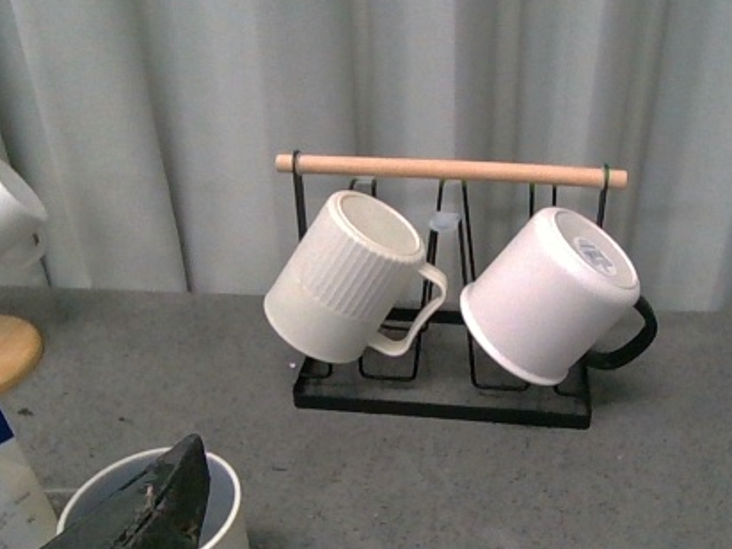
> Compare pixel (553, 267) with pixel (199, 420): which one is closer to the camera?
pixel (553, 267)
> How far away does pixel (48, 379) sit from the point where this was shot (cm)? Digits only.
59.8
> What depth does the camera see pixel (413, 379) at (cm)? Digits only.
56.4
